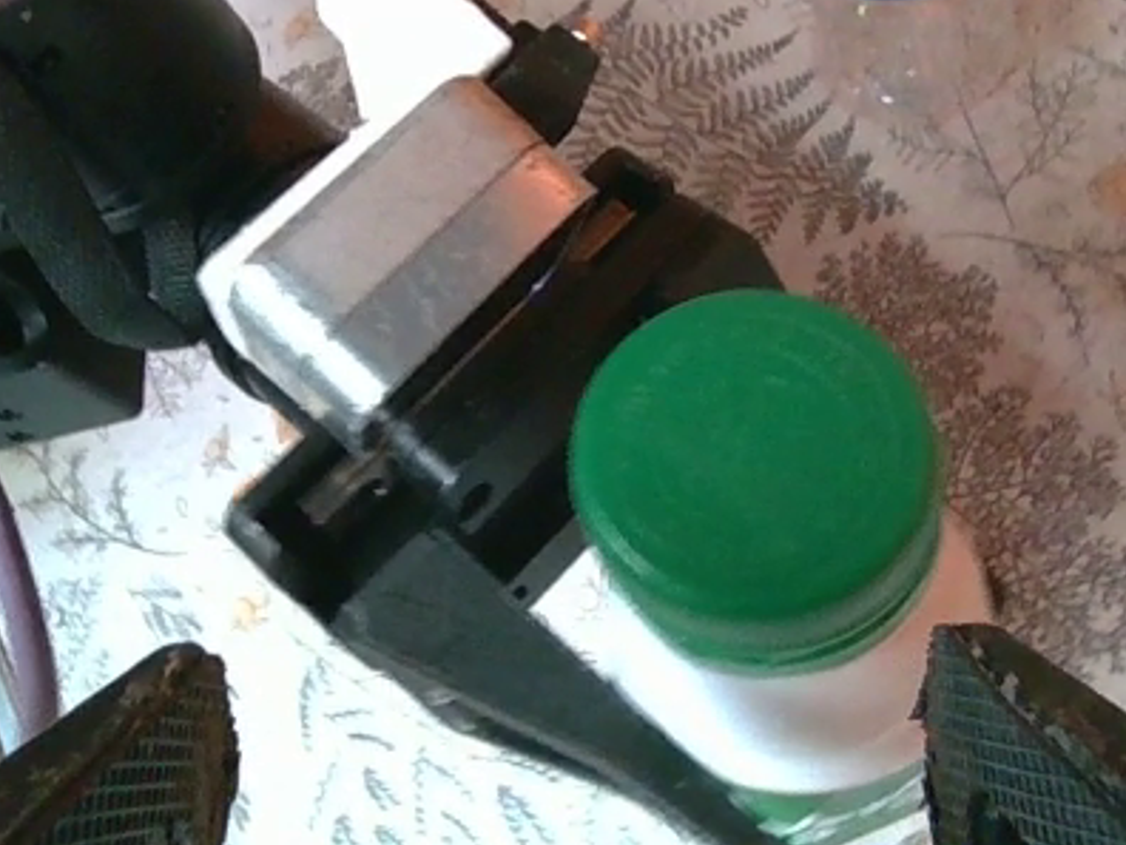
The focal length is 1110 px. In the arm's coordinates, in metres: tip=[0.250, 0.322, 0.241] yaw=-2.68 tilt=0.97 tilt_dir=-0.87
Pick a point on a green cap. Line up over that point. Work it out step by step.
Green cap: at (757, 490)
Where the gripper would land: (722, 746)
Gap right in the picture: about 0.014 m
Gap up in the picture: about 0.021 m
Picture right, in the arm's axes = (cos(yaw), sin(yaw)) = (cos(-2.68), sin(-2.68)) = (-0.895, -0.445)
Picture up, in the arm's axes = (-sin(yaw), cos(yaw)) = (0.445, -0.895)
Move = gap right * picture right + gap up * picture up = 0.014 * (-0.895, -0.445) + 0.021 * (0.445, -0.895) = (-0.003, -0.025) m
Target = tip + move = (0.250, 0.322) + (-0.003, -0.025) = (0.247, 0.297) m
Distance to move = sqrt((-0.003)^2 + (-0.025)^2) = 0.025 m
Already lined up (within 0.02 m)? 0.025 >= 0.02, so no
